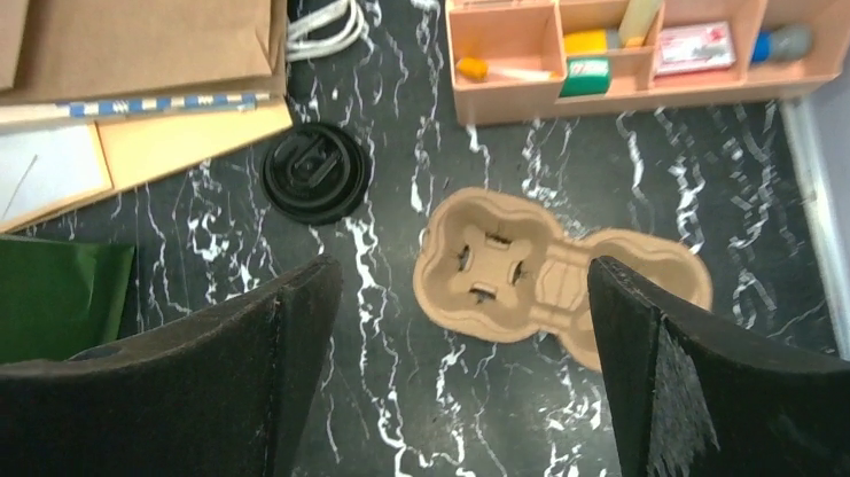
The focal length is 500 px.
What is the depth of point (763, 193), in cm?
44.3
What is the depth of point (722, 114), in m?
0.45
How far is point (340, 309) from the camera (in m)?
0.42
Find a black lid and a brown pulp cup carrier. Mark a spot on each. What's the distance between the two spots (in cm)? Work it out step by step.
Black lid: at (316, 173), depth ≈ 40.8 cm
Brown pulp cup carrier: at (501, 265), depth ≈ 40.6 cm
Gap in the image plane ≈ 17.0 cm
Depth gap = 40.8 - 40.6 = 0.2 cm
Straight-line distance = √(gap in the image plane² + depth gap²) = √(17.0² + 0.2²) = 17.0 cm
